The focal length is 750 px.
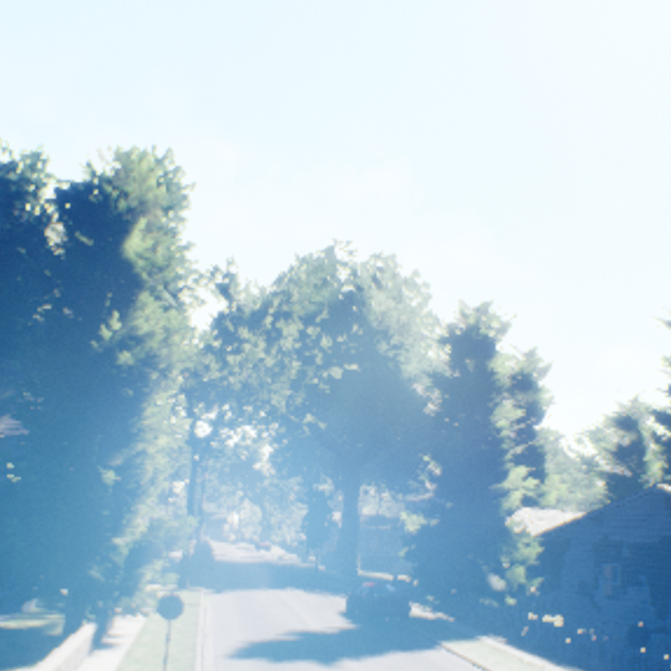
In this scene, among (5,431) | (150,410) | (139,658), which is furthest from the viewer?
(5,431)

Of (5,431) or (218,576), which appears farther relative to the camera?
(218,576)

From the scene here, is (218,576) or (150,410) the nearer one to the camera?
(150,410)

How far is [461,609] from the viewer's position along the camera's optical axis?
34972mm

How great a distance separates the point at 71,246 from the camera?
25.8 metres

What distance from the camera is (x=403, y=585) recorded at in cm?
4551

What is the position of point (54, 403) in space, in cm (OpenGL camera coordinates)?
(-860, -220, -2273)

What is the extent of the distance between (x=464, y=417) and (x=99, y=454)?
63.8ft

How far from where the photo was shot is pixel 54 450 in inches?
895

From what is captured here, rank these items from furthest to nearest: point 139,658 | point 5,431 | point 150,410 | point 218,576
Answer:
point 218,576, point 5,431, point 150,410, point 139,658

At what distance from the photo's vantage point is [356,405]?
64.0 meters

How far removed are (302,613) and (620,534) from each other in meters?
14.4

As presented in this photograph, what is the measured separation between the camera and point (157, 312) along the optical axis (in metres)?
24.1

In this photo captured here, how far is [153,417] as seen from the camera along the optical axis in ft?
76.5

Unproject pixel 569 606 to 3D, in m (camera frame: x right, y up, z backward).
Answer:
(10.15, -11.90, -31.42)

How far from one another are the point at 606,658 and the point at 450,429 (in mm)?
15806

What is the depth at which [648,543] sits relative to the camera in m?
28.8

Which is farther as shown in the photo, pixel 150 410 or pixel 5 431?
pixel 5 431

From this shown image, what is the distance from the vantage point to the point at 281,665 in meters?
20.5

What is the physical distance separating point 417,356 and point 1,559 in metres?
49.6

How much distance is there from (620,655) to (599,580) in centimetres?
929

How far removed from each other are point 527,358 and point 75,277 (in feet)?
163

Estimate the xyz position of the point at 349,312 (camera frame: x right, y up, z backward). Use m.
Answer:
(1.21, 1.64, -66.69)
